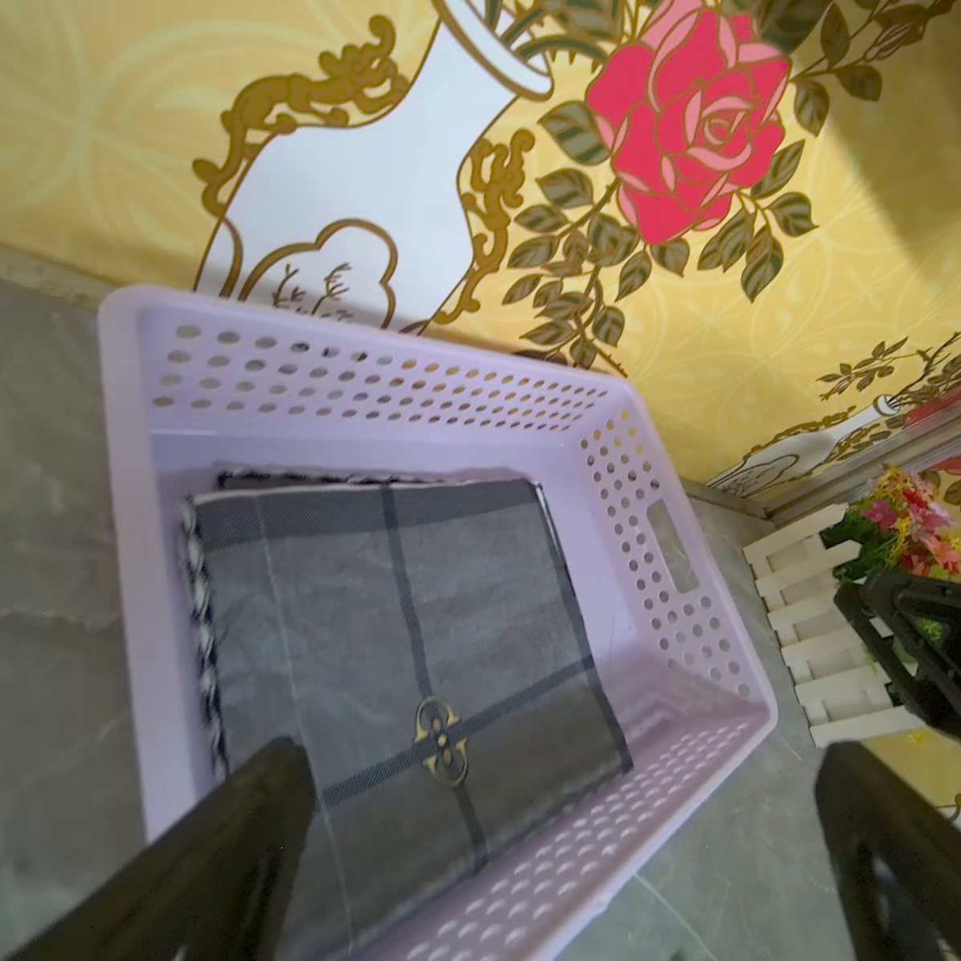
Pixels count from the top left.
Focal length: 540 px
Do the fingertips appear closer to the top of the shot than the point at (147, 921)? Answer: Yes.
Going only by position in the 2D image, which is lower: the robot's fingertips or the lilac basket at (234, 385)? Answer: In the 2D image, the robot's fingertips appear lower than the lilac basket at (234, 385).
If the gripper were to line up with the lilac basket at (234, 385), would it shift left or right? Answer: Left, I think.
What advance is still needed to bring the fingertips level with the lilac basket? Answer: 17.7 cm in the pointing direction.
